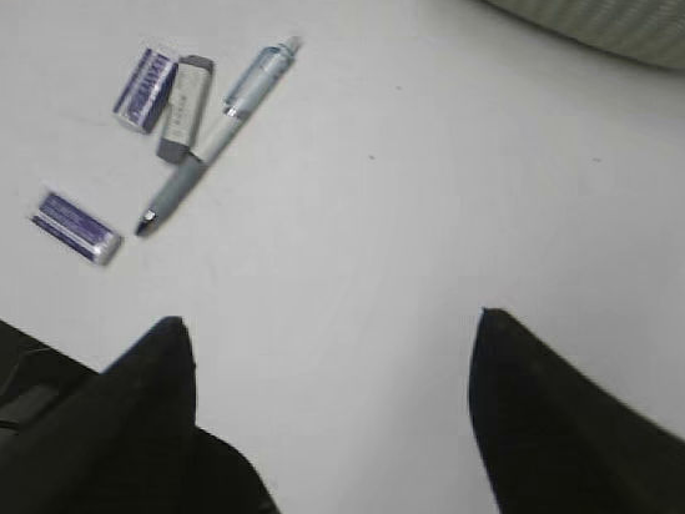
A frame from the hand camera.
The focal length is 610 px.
Input: The pen at column 217, row 137 or the surface at column 478, row 409: which one is nearer the camera?
Output: surface at column 478, row 409
Input: What is the Euclidean distance between the surface at column 402, row 33 and the pen at column 217, row 137 (inches)?
Output: 4.7
Input: Along the viewing direction, how far away is the surface at column 580, row 82 (inches)?
Output: 13.3
Input: Judging from the image, how far is the surface at column 424, row 166 from the surface at column 580, row 82 (inches)?
Output: 3.9
Input: What distance separates the surface at column 424, row 166 from the camera (inches)?
Output: 13.2
